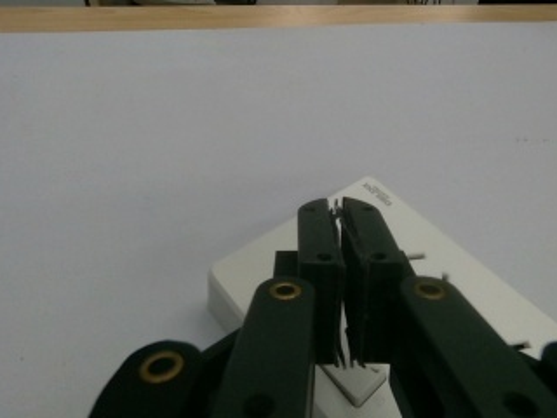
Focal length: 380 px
i need the depth for the spot at pixel (65, 26)
a) 12.1 inches
b) 23.8 inches
a
Estimate depth: the spot at pixel (94, 61).
a) 6.9 inches
b) 13.6 inches
c) 9.6 inches
d) 4.9 inches
c
Which has more distance from the camera: the spot at pixel (449, 23) or the spot at pixel (303, 239)?
a) the spot at pixel (303, 239)
b) the spot at pixel (449, 23)
b
Depth-wise, which is further back, the spot at pixel (221, 209) or the spot at pixel (451, 70)?
a) the spot at pixel (221, 209)
b) the spot at pixel (451, 70)
b
Is the spot at pixel (390, 42) less than 10 inches from the camera?
a) Yes
b) No
b
For the log: distance between the spot at pixel (303, 239) and the spot at pixel (94, 61)?
a) 16.1 inches
b) 8.8 inches
c) 2.7 inches
d) 4.8 inches
b
what's the real distance the spot at pixel (65, 26) to the spot at pixel (390, 42)
a) 10.5 inches
b) 22.9 inches
c) 4.8 inches
a
